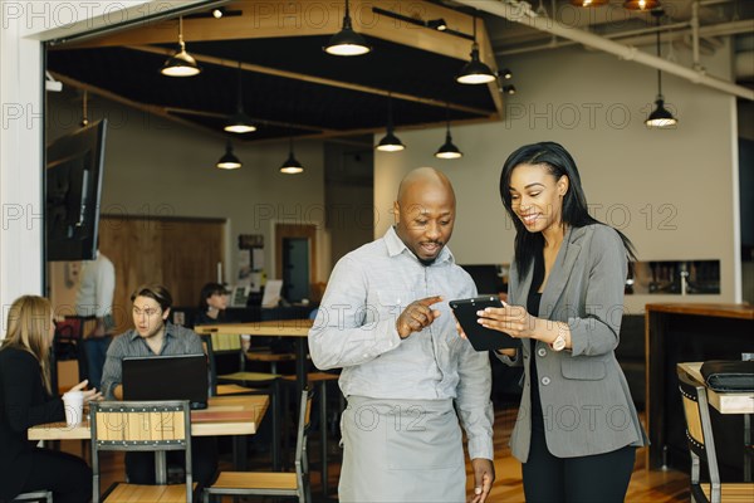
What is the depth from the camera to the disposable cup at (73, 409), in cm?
386.7
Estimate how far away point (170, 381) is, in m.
3.838
